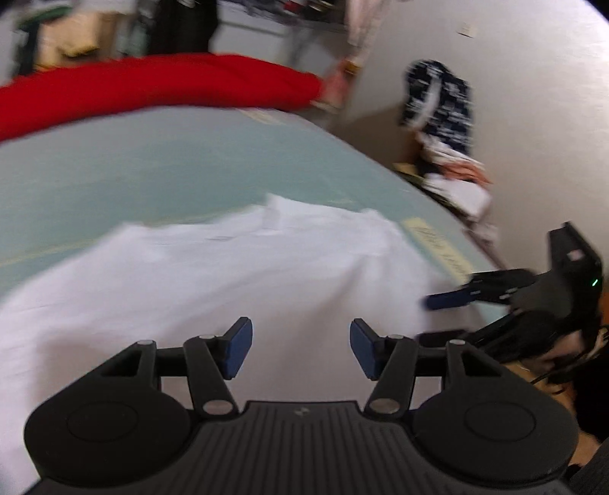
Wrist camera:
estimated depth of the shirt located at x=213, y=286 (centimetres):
21.5
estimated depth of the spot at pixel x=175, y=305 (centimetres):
19.0
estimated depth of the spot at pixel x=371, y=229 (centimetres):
36.2
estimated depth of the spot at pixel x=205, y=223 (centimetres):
28.1
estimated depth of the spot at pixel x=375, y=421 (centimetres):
5.3
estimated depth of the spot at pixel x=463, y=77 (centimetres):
113.0
